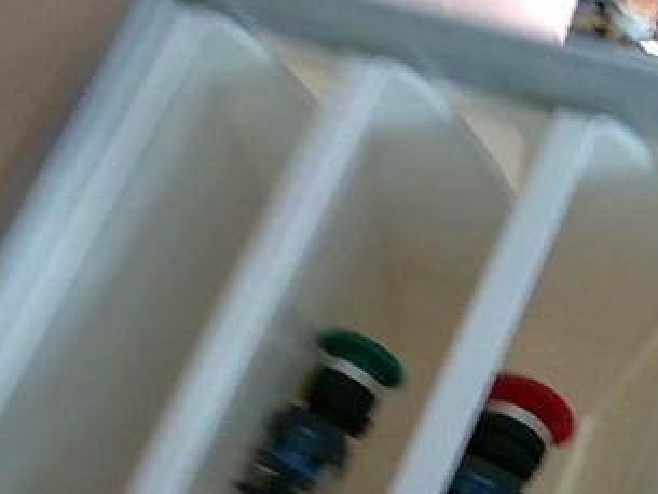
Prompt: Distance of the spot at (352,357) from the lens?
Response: 31.0 centimetres

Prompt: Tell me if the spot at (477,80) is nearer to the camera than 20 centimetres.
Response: No

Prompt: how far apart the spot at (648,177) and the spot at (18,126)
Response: 19.2 centimetres

